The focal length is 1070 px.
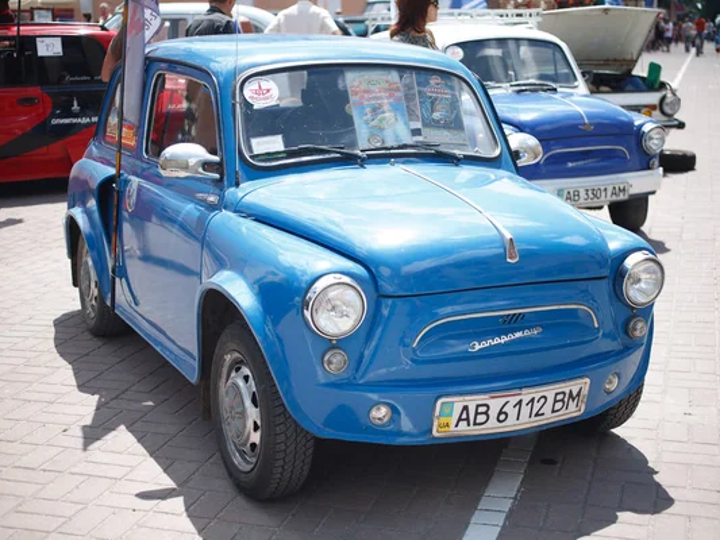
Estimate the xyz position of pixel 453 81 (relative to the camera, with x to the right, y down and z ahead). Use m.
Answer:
(0.48, -0.97, 5.49)

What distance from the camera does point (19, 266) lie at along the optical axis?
8882mm

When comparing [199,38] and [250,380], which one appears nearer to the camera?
[250,380]

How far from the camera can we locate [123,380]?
19.7 ft

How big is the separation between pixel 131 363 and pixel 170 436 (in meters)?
1.26

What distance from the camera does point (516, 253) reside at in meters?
4.13

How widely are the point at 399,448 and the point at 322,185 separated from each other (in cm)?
128

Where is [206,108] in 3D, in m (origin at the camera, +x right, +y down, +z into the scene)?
(-0.74, -0.78, 5.12)

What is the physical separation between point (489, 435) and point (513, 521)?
1.23 ft

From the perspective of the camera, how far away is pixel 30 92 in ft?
38.5

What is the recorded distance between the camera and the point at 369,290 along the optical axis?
3.96 meters

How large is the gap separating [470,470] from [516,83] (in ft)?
20.1

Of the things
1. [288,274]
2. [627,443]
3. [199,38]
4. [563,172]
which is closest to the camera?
[288,274]

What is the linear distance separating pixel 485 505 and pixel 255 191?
1.67 m

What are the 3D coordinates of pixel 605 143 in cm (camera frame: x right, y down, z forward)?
(210, -108, 909)

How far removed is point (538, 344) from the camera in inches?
164

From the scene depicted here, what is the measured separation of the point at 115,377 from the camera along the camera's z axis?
605cm

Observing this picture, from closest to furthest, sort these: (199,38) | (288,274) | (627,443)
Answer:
(288,274) → (627,443) → (199,38)

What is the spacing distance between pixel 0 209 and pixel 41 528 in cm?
795

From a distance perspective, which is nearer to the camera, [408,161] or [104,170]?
[408,161]

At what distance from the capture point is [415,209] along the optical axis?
4407 millimetres

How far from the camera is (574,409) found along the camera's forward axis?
4.30 m

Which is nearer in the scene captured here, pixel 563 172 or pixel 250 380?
pixel 250 380
